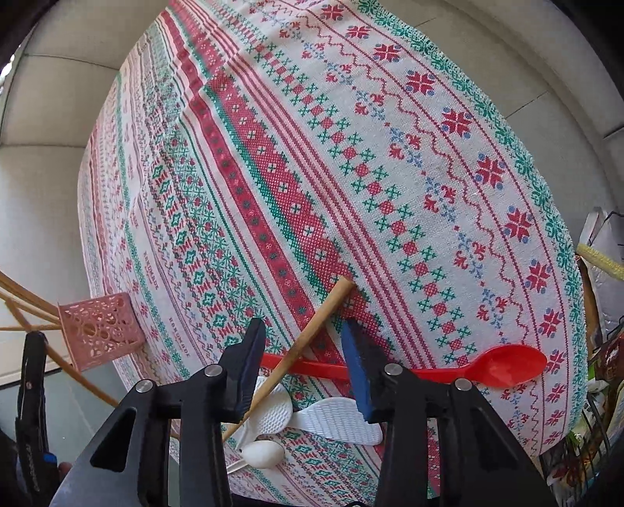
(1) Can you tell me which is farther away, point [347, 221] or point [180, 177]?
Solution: point [180, 177]
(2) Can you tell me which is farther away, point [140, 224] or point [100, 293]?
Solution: point [100, 293]
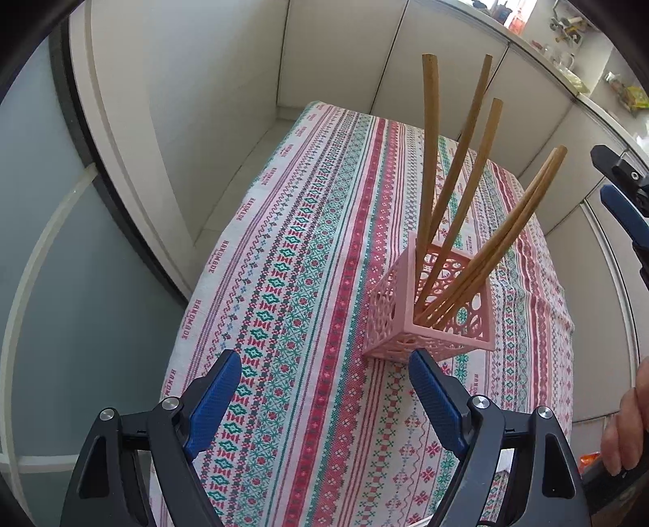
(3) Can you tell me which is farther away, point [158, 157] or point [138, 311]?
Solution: point [138, 311]
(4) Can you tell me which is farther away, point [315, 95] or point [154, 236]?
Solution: point [315, 95]
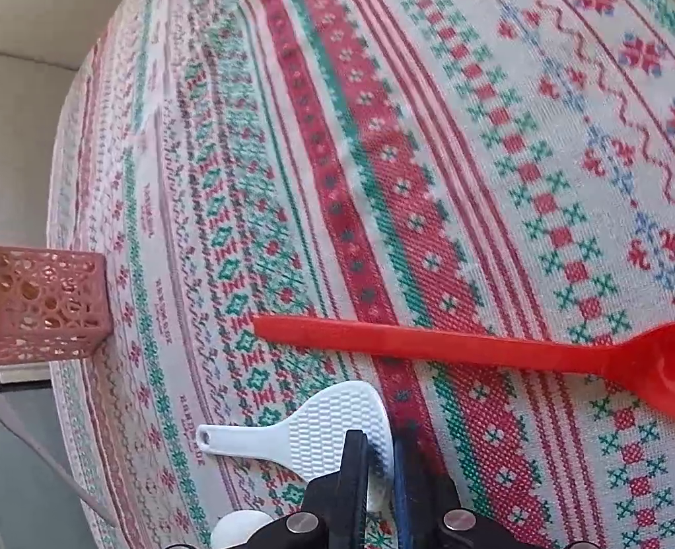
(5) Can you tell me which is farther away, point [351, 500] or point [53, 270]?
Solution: point [53, 270]
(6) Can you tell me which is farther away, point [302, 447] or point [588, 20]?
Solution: point [302, 447]
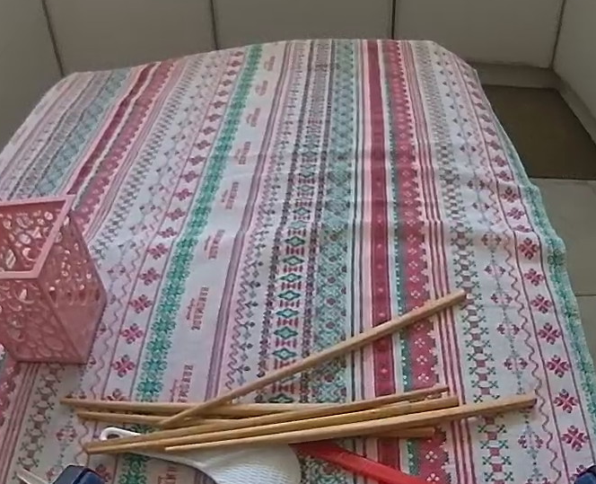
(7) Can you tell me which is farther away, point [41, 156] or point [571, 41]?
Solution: point [571, 41]
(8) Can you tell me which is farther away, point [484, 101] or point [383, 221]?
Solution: point [484, 101]
